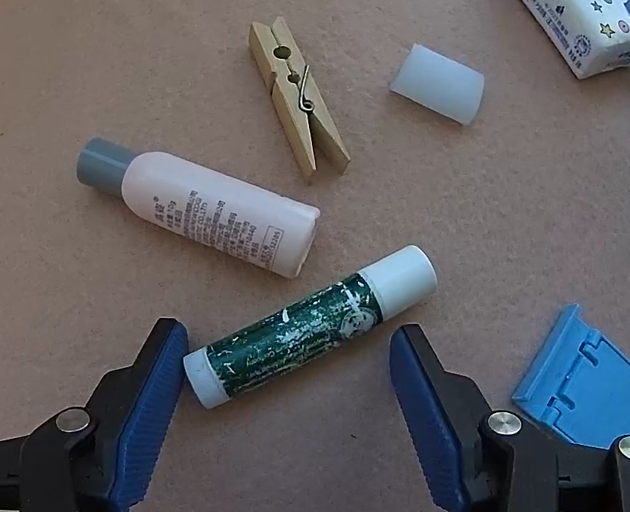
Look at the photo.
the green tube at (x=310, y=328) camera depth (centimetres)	11.5
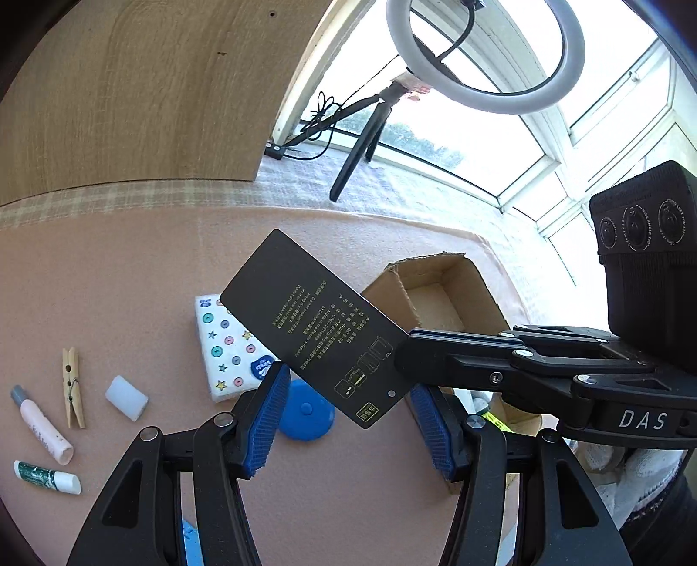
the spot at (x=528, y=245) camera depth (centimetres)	92.2
